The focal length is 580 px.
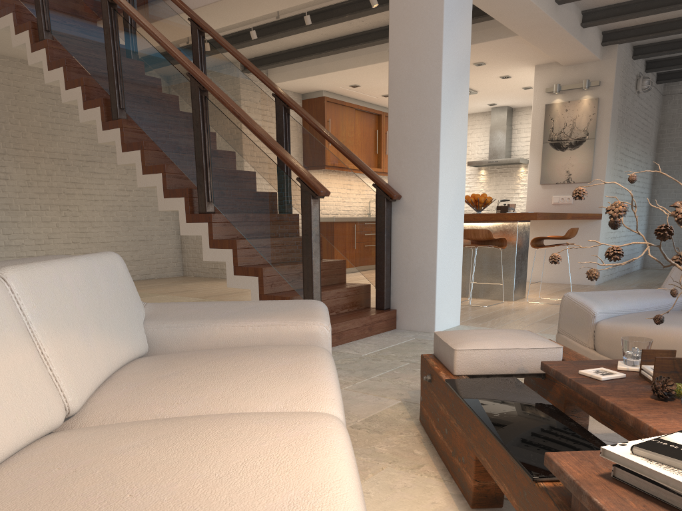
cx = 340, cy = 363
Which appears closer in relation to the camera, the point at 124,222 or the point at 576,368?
the point at 576,368

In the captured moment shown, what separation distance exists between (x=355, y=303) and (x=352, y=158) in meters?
1.13

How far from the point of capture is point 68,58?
5268 mm

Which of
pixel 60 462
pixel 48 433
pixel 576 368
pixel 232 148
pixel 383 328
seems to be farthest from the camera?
pixel 383 328

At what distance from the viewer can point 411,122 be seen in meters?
4.28

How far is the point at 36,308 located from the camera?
1.42m

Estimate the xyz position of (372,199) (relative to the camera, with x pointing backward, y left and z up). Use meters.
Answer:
(-4.54, -0.25, 1.28)

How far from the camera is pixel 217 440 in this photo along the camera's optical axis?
113 centimetres

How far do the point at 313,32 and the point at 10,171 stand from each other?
414cm

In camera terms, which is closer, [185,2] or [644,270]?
[185,2]

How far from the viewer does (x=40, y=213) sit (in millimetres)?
7678

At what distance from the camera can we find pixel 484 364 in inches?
82.7

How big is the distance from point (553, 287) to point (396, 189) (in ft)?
12.4

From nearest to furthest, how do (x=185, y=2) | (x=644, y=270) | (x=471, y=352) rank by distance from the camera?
(x=471, y=352) < (x=185, y=2) < (x=644, y=270)

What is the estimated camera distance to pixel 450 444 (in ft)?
6.53

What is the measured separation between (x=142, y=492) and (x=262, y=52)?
318 inches

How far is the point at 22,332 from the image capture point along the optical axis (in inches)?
51.9

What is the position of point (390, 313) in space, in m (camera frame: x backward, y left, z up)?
(-4.61, -0.39, 0.40)

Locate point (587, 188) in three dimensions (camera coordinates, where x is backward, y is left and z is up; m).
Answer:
(-7.51, -3.18, 2.26)

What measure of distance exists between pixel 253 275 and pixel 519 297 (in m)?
3.41

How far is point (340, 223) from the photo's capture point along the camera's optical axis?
15.6 ft

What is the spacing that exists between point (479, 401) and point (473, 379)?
0.25m

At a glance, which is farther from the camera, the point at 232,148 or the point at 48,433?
the point at 232,148
